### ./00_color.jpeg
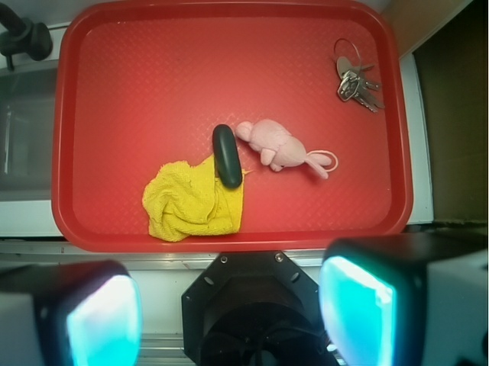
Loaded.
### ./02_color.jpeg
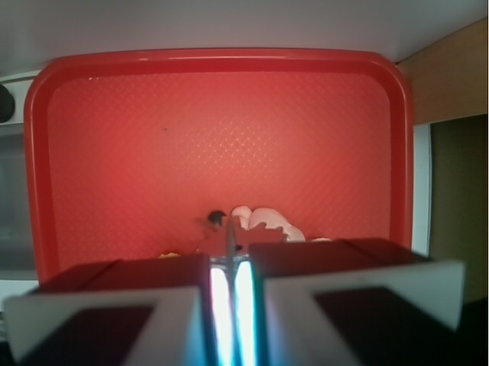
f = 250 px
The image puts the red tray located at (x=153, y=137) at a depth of 26.0 cm.
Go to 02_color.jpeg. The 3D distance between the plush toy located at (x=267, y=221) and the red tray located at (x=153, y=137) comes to 14.5 cm.
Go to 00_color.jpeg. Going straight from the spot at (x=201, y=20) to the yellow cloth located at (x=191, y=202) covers 22.4 cm.
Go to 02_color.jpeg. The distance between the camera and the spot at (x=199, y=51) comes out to 24.6 cm.
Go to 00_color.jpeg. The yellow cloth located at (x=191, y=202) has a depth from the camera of 26.6 cm.
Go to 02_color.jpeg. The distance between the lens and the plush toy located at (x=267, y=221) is 24.2 cm.
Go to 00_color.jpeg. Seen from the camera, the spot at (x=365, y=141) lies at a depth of 29.2 cm.
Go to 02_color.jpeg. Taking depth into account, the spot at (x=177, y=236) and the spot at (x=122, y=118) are 13.7 cm apart.
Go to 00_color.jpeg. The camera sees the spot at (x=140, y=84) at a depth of 29.4 cm.
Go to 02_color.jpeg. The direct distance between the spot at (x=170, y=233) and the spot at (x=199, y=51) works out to 18.9 cm.
